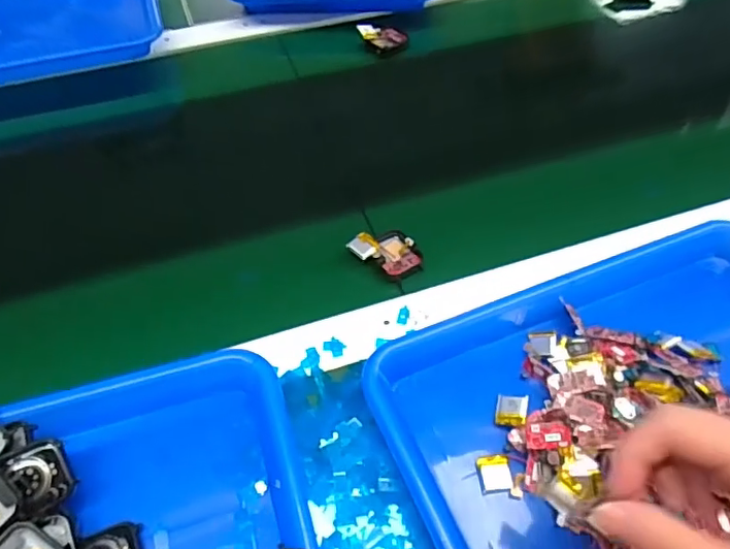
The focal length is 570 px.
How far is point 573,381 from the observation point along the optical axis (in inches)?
14.76

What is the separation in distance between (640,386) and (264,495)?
0.811ft

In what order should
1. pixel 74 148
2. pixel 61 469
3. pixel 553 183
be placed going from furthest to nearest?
pixel 74 148, pixel 553 183, pixel 61 469

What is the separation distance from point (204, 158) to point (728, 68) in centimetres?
135.6

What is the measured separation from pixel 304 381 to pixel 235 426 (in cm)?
5.7

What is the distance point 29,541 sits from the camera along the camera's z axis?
0.31 m

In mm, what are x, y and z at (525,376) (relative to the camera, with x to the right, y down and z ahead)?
(110, 70, 395)

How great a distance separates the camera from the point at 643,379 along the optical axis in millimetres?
380

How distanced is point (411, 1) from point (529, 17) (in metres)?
0.60

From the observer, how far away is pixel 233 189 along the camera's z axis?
1.05m

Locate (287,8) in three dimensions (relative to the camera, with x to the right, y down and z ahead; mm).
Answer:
(-89, -304, 659)

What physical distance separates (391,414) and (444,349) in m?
0.07

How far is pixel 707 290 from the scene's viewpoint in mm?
454

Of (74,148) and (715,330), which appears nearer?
(715,330)

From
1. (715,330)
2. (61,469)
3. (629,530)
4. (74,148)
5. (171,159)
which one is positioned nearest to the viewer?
(629,530)

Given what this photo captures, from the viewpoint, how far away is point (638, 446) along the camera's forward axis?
249 millimetres

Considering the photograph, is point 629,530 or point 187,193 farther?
point 187,193

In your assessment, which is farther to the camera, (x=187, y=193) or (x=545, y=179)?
(x=187, y=193)

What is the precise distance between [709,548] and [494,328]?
204 mm

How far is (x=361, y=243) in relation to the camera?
45.5 centimetres

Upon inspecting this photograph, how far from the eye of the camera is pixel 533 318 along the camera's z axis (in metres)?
0.41

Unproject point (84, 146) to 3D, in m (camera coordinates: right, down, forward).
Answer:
(-0.414, -0.189, 0.847)

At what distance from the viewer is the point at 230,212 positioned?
1058mm
